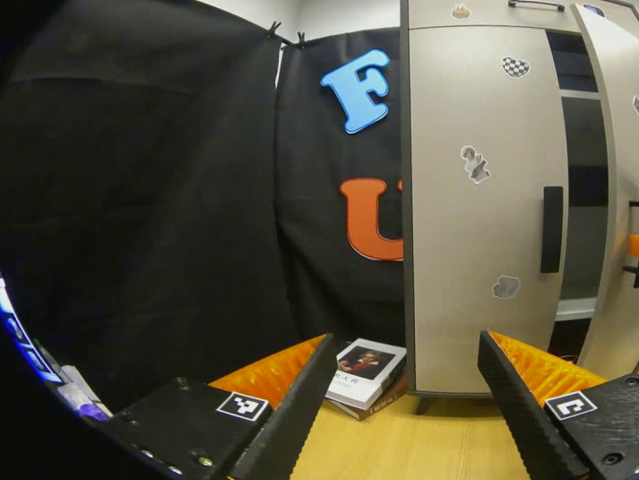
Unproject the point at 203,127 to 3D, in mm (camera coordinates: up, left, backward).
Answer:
(338, 359, -728)

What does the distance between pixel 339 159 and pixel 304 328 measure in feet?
2.454

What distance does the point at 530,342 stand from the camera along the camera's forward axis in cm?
37.0

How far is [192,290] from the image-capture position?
2.481 feet

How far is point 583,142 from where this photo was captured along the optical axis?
0.431 m

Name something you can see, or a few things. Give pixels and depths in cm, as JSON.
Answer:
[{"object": "beige shoe cabinet", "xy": [470, 156], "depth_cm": 35.3}]

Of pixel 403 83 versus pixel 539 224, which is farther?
pixel 403 83

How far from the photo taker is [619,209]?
9.32 inches

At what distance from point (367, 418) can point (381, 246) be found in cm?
60.9

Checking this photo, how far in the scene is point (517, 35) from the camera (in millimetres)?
265

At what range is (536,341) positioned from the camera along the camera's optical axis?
36.4cm

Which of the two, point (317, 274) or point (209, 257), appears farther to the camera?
point (317, 274)

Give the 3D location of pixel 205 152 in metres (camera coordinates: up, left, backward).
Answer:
(0.264, 0.346, -0.752)

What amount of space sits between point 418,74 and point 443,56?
0.056 m

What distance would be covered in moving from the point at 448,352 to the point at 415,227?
0.882 feet

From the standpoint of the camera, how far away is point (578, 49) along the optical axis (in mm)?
253

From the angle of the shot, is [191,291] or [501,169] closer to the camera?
[501,169]

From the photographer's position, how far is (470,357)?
0.428m
